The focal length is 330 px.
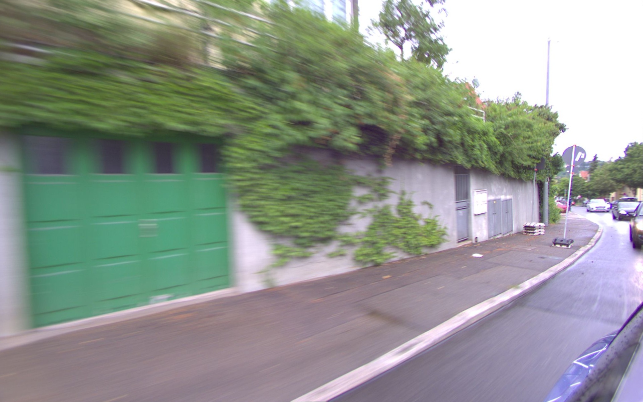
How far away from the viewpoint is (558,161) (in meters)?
16.9

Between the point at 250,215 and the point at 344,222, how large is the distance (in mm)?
1940

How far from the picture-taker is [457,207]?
9329mm

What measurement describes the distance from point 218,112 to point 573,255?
8960mm

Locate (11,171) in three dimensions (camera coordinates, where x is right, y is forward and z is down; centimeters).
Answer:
(-304, 331, -24)

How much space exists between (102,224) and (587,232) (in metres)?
16.9

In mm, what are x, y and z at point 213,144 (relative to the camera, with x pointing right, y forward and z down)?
(-1499, 4783, -733)

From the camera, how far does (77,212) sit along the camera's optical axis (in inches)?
150

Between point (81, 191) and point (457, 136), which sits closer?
point (81, 191)

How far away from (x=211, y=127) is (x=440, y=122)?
498cm

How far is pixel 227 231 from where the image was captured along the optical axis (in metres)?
4.95

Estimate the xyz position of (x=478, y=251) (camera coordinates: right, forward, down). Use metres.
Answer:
(4.18, 8.60, 1.34)

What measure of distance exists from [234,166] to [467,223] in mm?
7790

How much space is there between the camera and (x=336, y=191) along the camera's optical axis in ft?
19.0

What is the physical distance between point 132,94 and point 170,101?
408 millimetres

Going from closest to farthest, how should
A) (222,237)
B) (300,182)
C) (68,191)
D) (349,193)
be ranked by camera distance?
1. (68,191)
2. (222,237)
3. (300,182)
4. (349,193)

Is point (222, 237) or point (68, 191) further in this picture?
point (222, 237)

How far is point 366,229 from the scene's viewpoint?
650cm

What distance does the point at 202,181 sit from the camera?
15.4ft

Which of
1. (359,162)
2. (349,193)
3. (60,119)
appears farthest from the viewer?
(359,162)

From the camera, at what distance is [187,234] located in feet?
15.0

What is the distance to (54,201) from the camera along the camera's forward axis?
145 inches

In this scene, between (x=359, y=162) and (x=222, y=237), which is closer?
(x=222, y=237)
